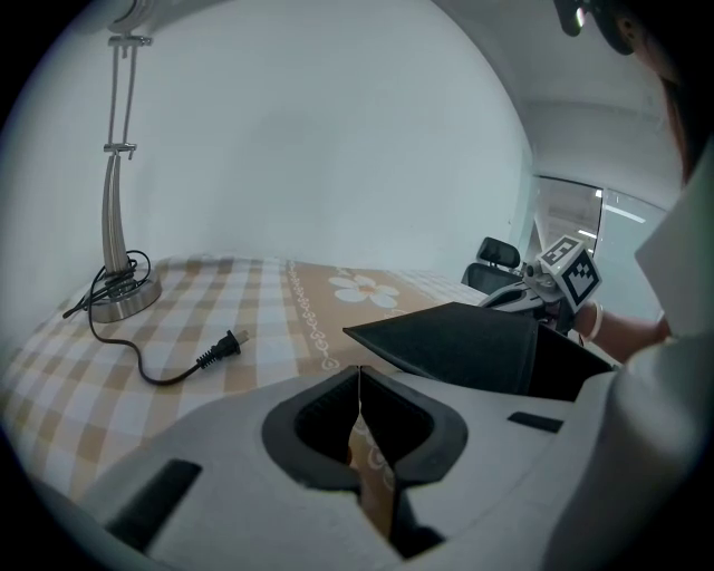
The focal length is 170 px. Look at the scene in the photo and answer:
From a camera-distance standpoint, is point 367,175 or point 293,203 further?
point 367,175

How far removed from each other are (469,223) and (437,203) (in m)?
0.33

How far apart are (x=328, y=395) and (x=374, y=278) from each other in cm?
43.2

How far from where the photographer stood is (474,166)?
680 mm

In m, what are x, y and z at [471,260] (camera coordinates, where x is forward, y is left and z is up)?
(0.971, -0.750, 0.155)

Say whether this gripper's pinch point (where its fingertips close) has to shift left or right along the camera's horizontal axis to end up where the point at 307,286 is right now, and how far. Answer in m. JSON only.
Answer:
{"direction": "left", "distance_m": 0.115}

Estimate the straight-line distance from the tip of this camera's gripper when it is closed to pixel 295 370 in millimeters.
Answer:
92

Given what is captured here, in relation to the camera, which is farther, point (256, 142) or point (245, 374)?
point (256, 142)

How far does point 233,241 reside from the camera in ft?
1.19

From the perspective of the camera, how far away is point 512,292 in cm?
20.9

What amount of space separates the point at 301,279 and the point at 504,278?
1.35 m

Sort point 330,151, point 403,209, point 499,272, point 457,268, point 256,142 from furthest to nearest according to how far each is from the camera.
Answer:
point 499,272
point 457,268
point 403,209
point 330,151
point 256,142

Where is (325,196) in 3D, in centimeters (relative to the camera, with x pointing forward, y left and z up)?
(43.1, 8.7, 24.2)

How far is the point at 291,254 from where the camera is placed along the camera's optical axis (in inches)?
17.77

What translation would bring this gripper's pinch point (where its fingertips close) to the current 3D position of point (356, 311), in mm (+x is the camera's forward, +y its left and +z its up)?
(183, 8, 5)

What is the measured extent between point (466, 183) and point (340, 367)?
3.243 ft

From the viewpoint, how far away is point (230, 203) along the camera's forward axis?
0.33m

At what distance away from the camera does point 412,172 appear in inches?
20.68

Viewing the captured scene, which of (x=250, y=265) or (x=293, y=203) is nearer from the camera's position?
(x=250, y=265)

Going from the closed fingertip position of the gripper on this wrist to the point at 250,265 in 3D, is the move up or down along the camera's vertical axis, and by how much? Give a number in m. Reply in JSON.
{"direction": "up", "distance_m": 0.098}

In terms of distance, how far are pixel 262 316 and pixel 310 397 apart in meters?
0.20

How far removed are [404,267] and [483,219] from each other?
0.74m

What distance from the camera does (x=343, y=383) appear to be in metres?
0.09

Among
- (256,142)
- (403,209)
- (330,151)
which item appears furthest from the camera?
(403,209)

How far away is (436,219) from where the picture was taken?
67.2 cm

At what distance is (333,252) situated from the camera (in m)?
0.51

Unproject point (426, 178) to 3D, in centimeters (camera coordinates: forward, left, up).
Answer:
(56.6, -27.4, 41.1)
